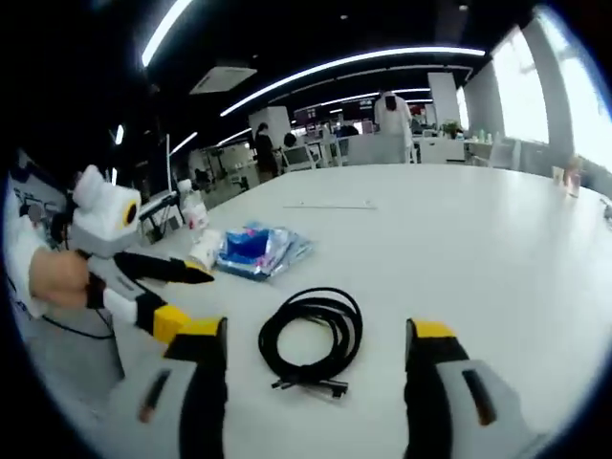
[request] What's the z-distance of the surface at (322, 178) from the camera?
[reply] 899 mm.
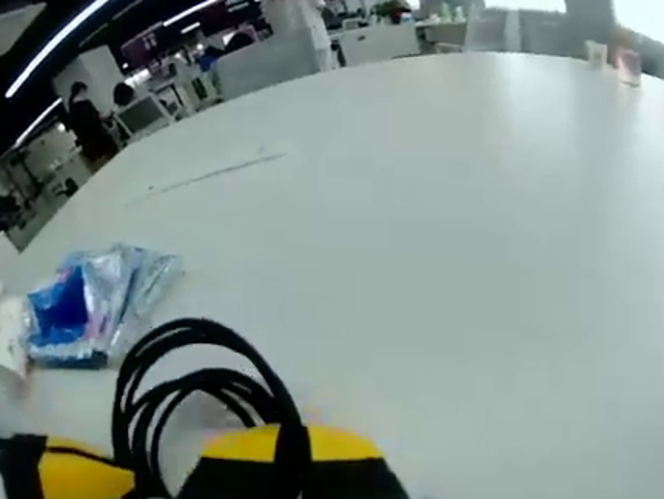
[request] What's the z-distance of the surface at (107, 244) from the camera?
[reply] 357 mm.
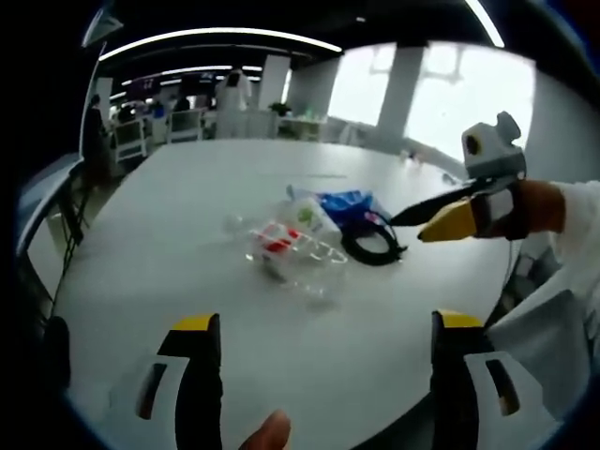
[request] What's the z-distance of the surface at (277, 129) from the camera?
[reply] 1264 mm.
